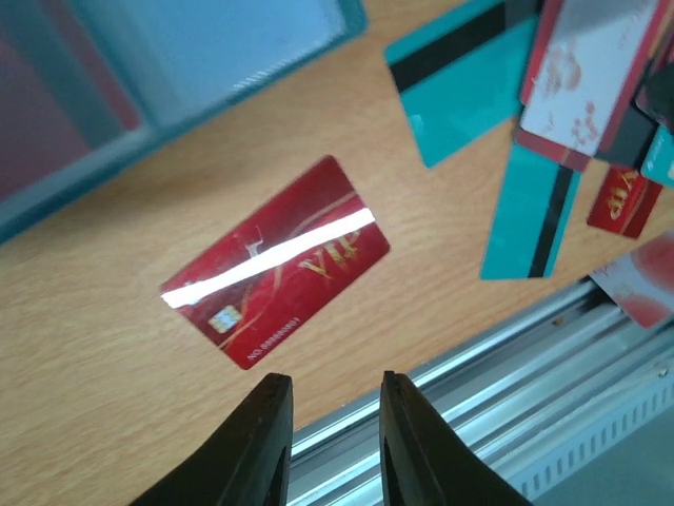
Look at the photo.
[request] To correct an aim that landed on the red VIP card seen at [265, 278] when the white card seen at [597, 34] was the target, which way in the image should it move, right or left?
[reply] Right.
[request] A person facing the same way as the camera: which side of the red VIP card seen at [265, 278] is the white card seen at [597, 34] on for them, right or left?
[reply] Right.
